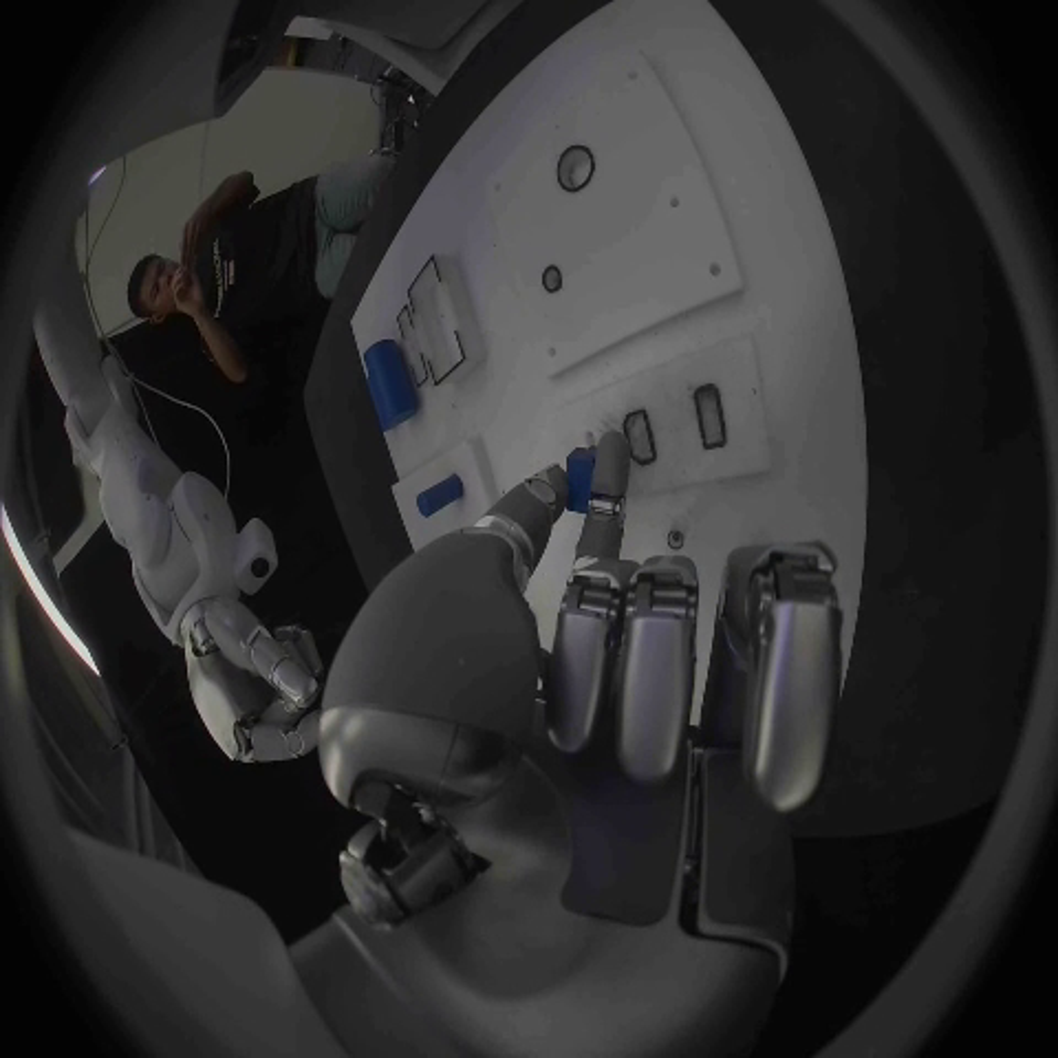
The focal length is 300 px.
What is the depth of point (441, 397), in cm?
23.2
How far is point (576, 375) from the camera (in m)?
0.16
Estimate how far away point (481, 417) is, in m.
0.21
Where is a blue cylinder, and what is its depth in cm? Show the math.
Location: (391, 386)
Edge pixels: (377, 344), (403, 421)
Span in the image = √((403 - 377)² + (421 - 344)²) = 81 px
Physical span ≈ 6.0 cm
Depth = focal length × physical span / span in the image = 300 × 6.0 / 81 = 22.2 cm
